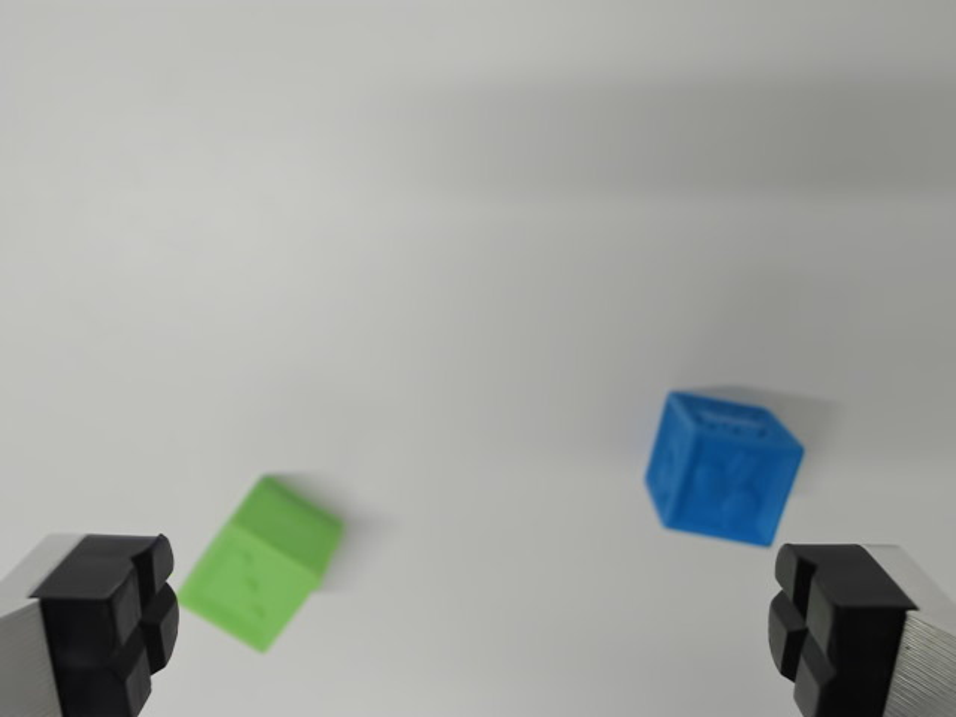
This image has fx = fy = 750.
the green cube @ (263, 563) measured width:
0.05 m
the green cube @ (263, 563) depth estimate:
0.38 m
